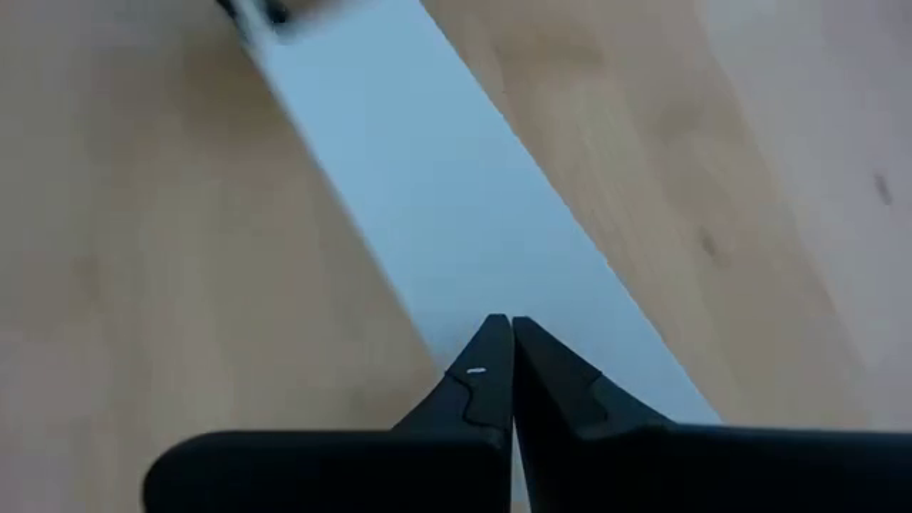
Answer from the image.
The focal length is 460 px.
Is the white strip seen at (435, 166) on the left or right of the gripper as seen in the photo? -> Left.
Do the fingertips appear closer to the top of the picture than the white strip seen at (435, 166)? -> No.
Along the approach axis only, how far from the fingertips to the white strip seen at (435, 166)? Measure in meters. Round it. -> 0.04 m.
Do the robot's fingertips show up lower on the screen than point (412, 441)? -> No.
